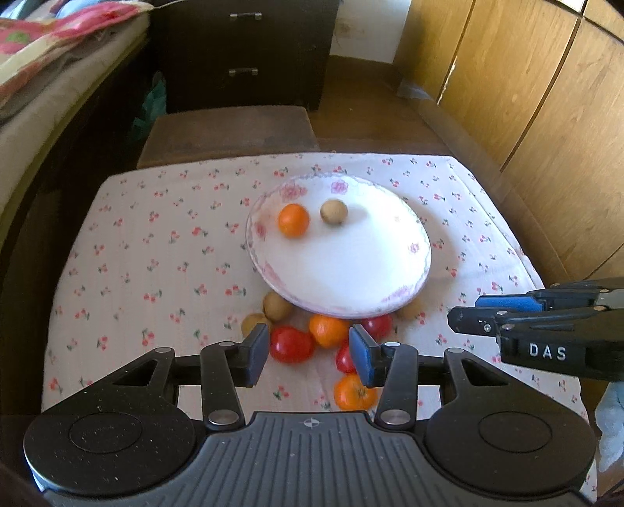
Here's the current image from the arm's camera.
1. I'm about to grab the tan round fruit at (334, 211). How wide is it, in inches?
1.2 inches.
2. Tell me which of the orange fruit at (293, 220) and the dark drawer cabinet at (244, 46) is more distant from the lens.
The dark drawer cabinet.
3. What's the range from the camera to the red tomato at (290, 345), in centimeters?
21.7 centimeters.
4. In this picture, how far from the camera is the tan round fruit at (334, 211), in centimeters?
30.6 centimeters.
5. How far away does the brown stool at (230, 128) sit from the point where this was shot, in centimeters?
41.9 centimeters.
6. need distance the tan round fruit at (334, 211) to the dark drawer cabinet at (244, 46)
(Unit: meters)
0.752 meters.
